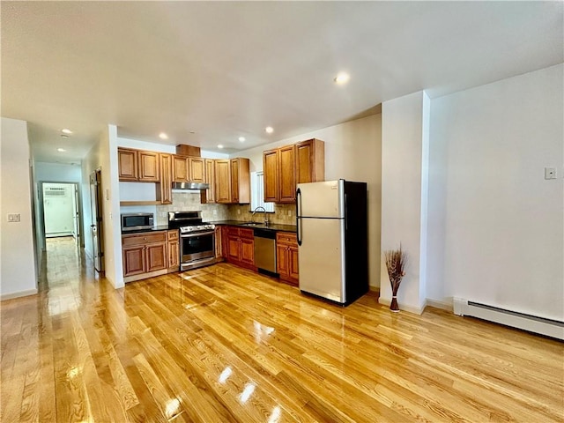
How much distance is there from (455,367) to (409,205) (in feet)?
5.49

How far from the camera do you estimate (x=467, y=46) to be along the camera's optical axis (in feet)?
6.41

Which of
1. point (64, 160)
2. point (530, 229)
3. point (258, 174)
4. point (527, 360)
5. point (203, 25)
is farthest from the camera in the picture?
point (64, 160)

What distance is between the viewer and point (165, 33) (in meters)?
1.74

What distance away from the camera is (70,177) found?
793cm

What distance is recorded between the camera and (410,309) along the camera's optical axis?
291 centimetres

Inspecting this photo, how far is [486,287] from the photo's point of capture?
8.87ft

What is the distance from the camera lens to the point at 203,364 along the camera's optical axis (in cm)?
203

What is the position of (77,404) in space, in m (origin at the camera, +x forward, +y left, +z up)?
(1.65, 1.44, -1.36)

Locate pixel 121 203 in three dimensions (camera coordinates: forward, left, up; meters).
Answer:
(4.44, 3.06, 0.16)

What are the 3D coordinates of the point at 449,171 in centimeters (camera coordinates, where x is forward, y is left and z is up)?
(290, -209, 50)

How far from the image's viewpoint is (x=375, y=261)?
142 inches

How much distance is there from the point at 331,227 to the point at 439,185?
1.46 metres

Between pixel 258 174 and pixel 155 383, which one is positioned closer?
pixel 155 383

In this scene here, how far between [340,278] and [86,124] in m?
4.61

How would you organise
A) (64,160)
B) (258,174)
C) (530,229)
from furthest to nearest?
(64,160) > (258,174) > (530,229)

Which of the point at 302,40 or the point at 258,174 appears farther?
the point at 258,174

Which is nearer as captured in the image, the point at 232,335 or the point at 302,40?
the point at 302,40

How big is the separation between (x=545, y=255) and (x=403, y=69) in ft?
7.79

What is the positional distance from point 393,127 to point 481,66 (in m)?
0.94

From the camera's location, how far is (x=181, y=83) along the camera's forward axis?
2.47 m

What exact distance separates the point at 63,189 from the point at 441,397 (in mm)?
13775

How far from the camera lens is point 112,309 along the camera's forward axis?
10.2 ft
